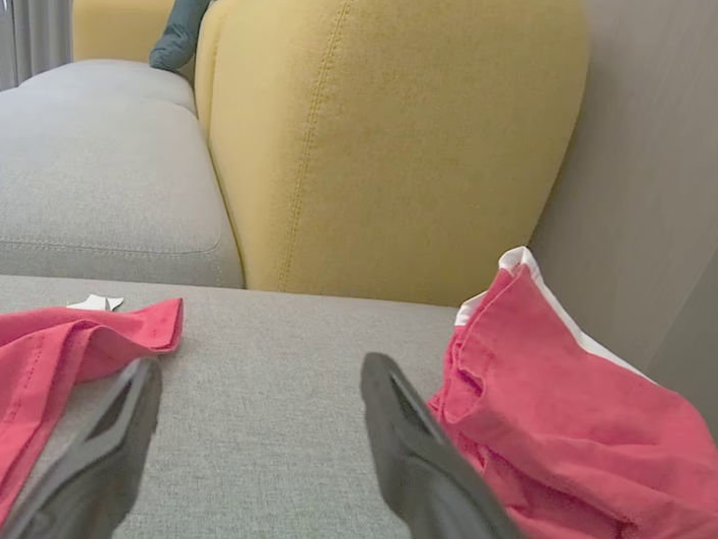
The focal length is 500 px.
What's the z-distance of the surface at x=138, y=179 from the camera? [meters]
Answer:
Around 0.678 m.
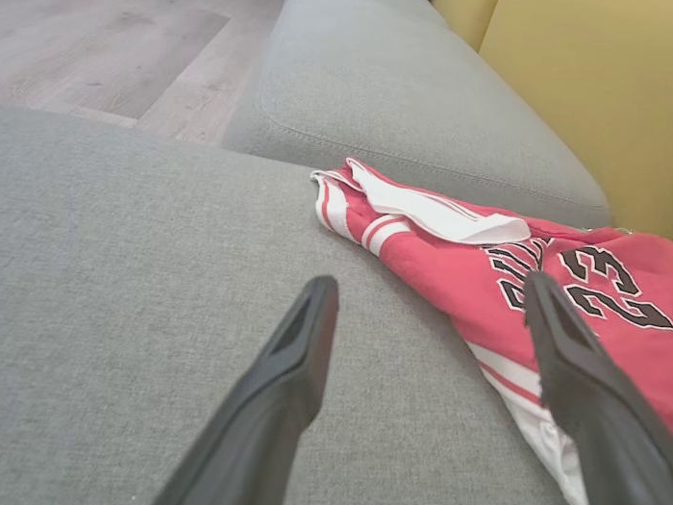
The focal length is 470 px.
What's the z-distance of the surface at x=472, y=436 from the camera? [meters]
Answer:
Around 0.213 m.
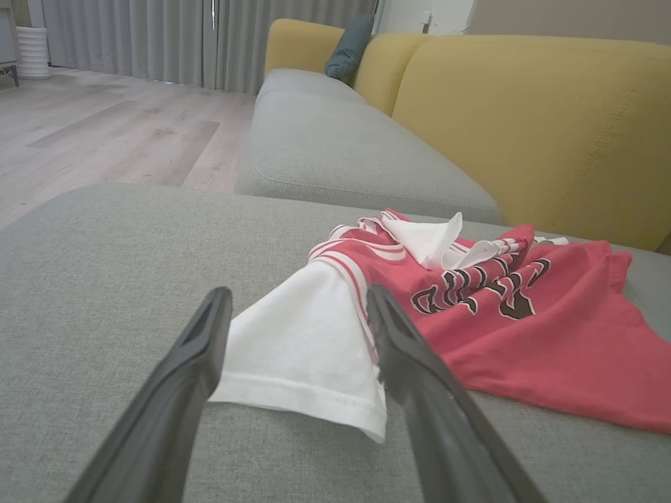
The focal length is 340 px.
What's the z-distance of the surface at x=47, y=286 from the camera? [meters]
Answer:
Around 0.242 m.
